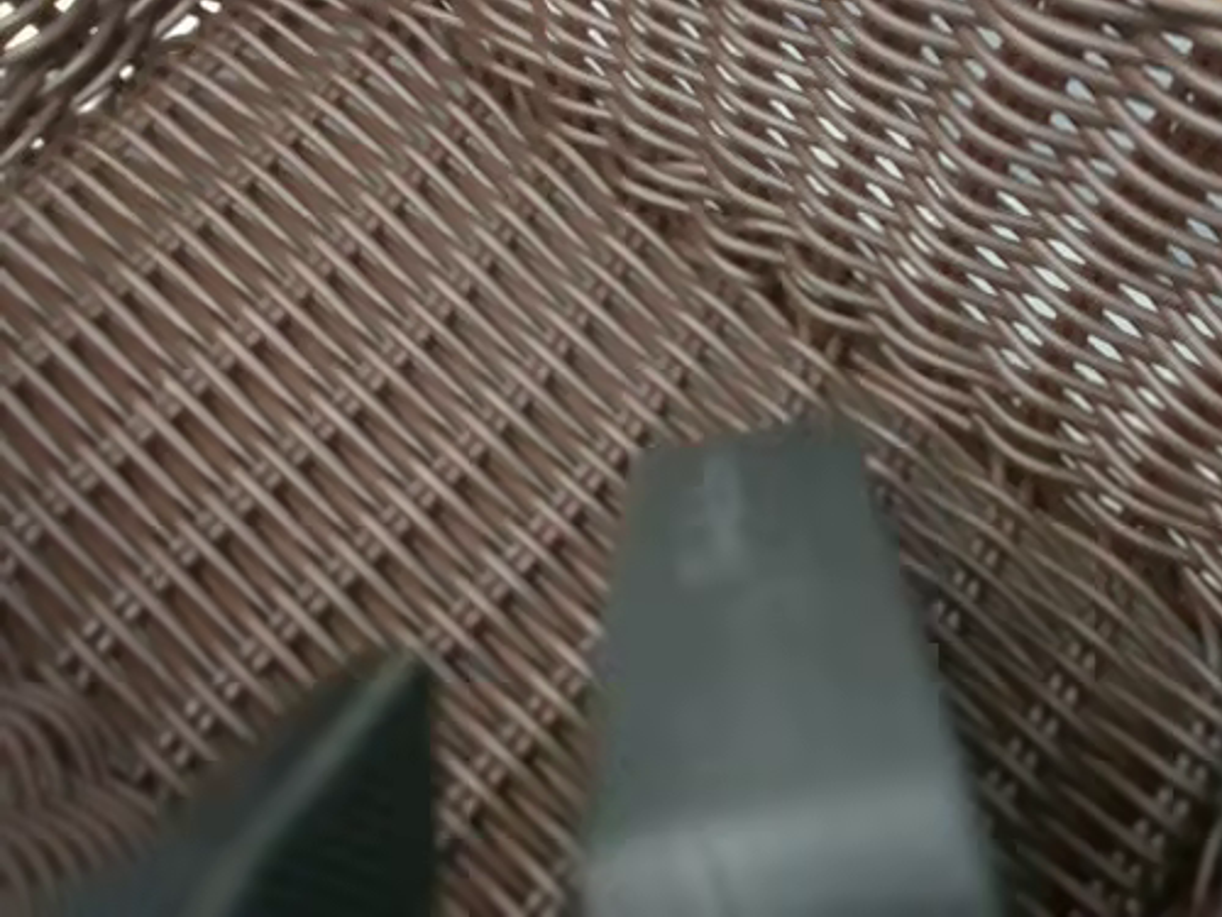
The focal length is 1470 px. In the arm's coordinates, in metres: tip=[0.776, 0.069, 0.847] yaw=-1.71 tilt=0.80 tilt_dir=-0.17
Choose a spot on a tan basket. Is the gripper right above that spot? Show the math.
Tan basket: at (497, 116)
Where the gripper would land: (786, 835)
Offset right in the picture ~ -0.052 m
Offset up in the picture ~ 0.124 m
Picture right, in the arm's axes = (cos(yaw), sin(yaw)) = (cos(-1.71), sin(-1.71)) = (-0.139, -0.990)
Picture up, in the arm's axes = (-sin(yaw), cos(yaw)) = (0.990, -0.139)
Move = offset right * picture right + offset up * picture up = -0.052 * (-0.139, -0.990) + 0.124 * (0.990, -0.139) = (0.130, 0.034) m
Target = tip + move = (0.776, 0.069) + (0.130, 0.034) = (0.906, 0.103) m
Length of the move = sqrt(0.130**2 + 0.034**2) = 0.134 m
Lined up (within 0.02 m)? 0.134 >= 0.02, so no
